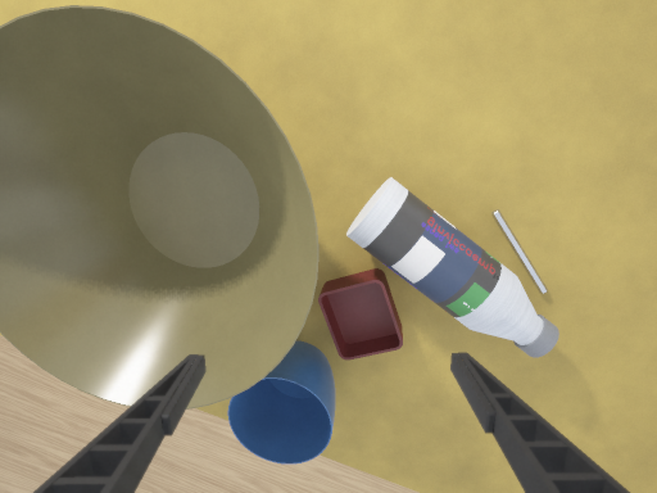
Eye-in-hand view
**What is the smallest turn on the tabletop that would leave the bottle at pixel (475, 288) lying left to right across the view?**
around 36 degrees

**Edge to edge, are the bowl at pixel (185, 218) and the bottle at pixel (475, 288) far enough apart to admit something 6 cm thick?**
nope

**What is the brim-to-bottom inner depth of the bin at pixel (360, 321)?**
around 2 cm

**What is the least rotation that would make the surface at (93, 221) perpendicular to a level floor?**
around 34 degrees

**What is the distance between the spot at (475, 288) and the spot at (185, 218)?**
around 24 cm

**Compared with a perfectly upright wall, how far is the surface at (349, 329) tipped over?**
around 89 degrees

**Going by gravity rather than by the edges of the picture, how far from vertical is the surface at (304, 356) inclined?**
around 10 degrees

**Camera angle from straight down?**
around 21 degrees

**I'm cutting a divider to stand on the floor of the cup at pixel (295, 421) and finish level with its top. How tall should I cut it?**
around 7 cm

